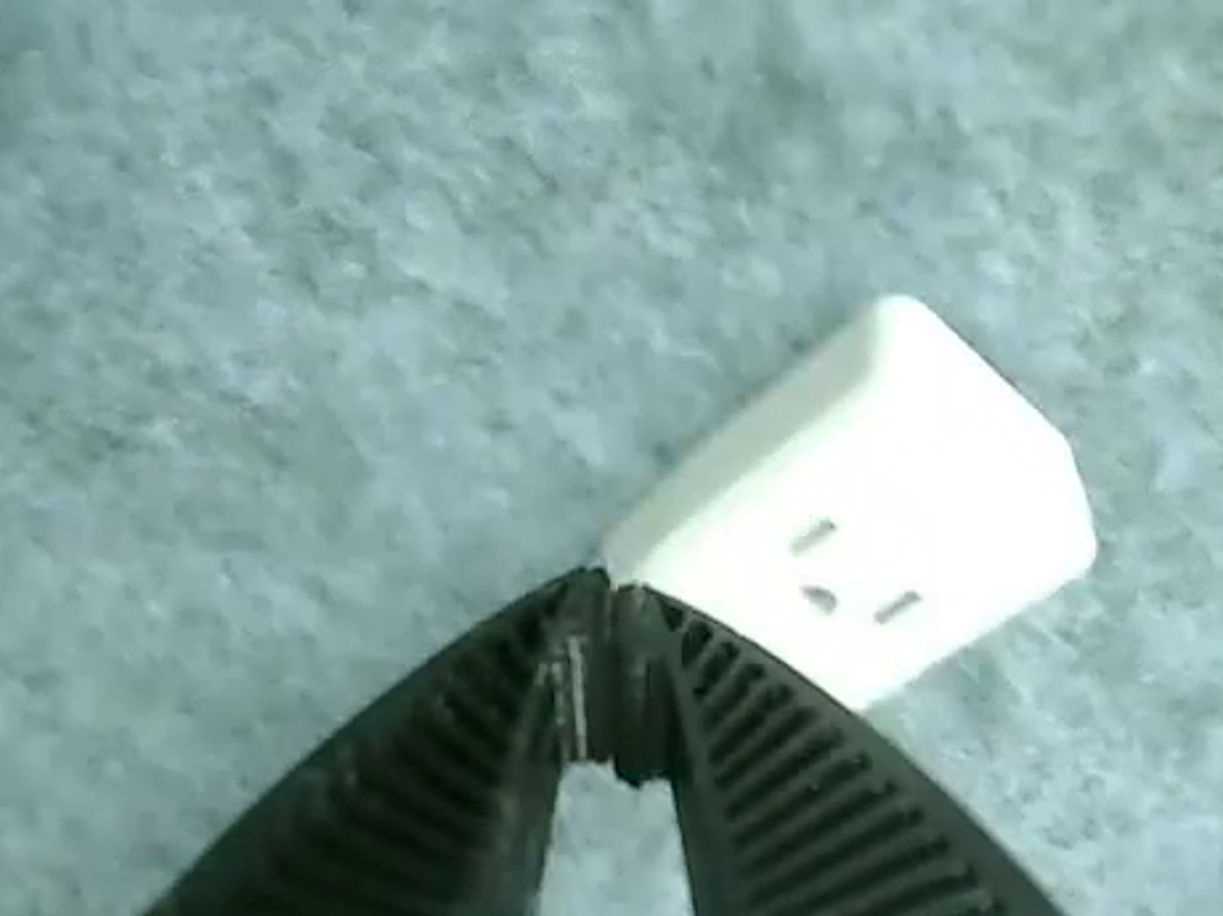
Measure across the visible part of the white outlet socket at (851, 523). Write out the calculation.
Real size ≈ 3.6 cm
Endpoints: (751, 404), (957, 650)
Size in the image = √((957 − 751)² + (650 − 404)²) = 321 px
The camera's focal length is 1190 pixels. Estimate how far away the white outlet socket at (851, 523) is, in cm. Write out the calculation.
Depth = focal length × real size ÷ size in the image = 1190 × 3.6 ÷ 321 = 13.3 cm
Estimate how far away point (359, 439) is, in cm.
13.3
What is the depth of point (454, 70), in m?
0.117
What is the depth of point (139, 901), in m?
0.161
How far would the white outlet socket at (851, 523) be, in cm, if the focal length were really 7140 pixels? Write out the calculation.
Depth = focal length × real size ÷ size in the image = 7140 × 3.6 ÷ 321 = 80.1 cm
